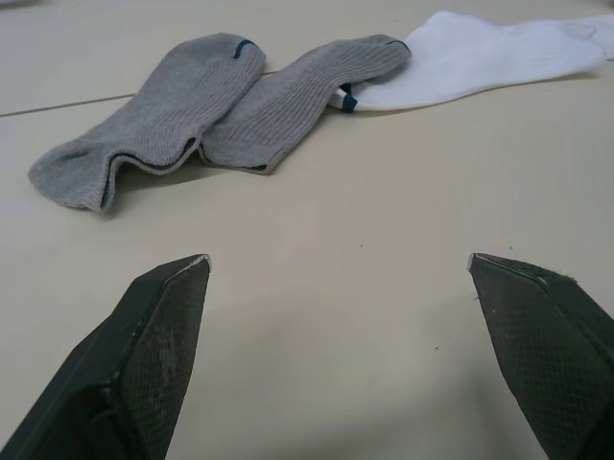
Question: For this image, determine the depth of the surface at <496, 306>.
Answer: 8.8 cm

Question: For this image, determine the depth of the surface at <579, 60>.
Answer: 26.0 cm

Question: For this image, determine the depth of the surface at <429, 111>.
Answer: 23.5 cm

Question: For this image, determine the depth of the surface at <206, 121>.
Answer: 21.9 cm

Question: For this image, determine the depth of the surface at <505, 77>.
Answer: 26.0 cm

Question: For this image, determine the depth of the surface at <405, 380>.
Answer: 11.0 cm

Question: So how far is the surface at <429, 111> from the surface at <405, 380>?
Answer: 17.8 cm

